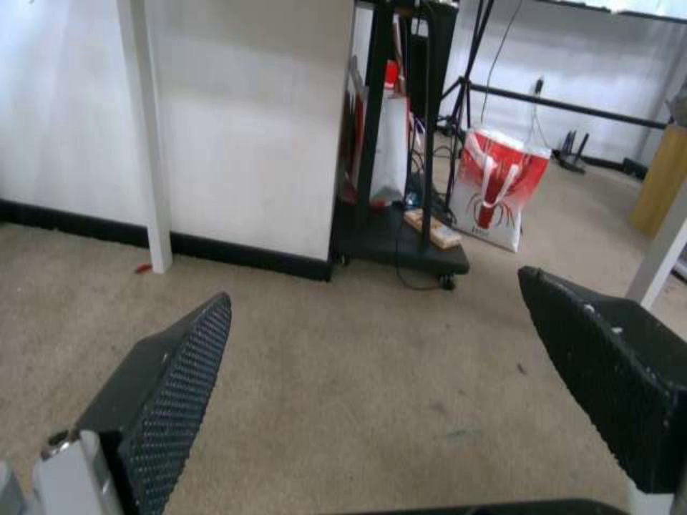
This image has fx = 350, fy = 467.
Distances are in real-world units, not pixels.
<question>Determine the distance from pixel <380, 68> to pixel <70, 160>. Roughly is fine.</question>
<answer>79 centimetres</answer>
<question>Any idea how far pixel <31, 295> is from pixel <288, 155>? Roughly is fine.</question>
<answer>60 centimetres</answer>
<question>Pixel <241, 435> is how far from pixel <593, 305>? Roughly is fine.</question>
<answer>58 centimetres</answer>
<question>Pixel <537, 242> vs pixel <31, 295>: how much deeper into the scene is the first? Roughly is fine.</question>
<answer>67 centimetres</answer>
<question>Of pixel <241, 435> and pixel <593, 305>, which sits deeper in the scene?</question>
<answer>pixel <241, 435></answer>
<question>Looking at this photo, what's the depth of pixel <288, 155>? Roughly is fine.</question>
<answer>83 centimetres</answer>
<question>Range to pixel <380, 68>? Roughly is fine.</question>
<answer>87 centimetres</answer>
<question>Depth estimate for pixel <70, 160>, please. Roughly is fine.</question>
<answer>86 centimetres</answer>
